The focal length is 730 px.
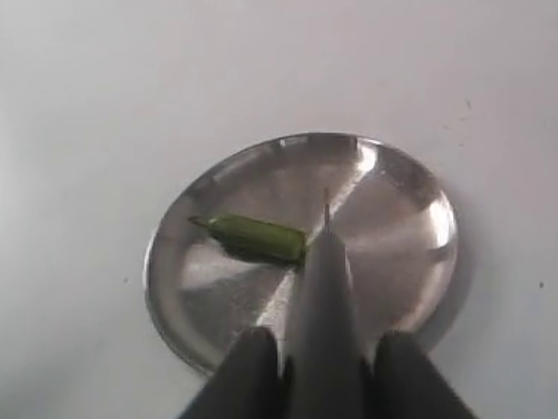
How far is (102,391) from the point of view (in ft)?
1.861

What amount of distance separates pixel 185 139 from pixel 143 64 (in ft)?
0.494

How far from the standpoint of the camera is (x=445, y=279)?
0.539 meters

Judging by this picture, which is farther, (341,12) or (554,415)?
(341,12)

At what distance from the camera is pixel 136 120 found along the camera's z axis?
769 millimetres

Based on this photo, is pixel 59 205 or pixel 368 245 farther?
pixel 59 205

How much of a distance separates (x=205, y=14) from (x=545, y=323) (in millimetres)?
549

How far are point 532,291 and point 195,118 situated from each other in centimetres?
38.1

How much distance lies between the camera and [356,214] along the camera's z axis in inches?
23.81

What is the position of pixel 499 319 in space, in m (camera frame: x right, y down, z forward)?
(0.158, 0.079, 0.517)

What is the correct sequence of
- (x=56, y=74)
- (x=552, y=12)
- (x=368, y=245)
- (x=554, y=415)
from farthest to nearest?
1. (x=56, y=74)
2. (x=552, y=12)
3. (x=368, y=245)
4. (x=554, y=415)

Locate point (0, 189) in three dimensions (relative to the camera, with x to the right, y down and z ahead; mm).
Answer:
(-278, -20, 751)

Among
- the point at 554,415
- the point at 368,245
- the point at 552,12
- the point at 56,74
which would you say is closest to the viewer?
the point at 554,415

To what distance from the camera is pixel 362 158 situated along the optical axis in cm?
63.7

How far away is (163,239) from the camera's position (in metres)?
0.628

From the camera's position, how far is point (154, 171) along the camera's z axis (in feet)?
2.333

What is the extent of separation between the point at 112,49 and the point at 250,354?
0.812m

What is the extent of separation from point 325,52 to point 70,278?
1.123ft

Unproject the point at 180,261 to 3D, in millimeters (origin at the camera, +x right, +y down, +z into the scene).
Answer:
(-82, 44, 618)

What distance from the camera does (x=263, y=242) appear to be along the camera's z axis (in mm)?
600

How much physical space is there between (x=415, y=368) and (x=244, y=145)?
2.020ft

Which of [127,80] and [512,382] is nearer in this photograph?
[512,382]

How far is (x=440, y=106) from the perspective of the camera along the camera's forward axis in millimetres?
669
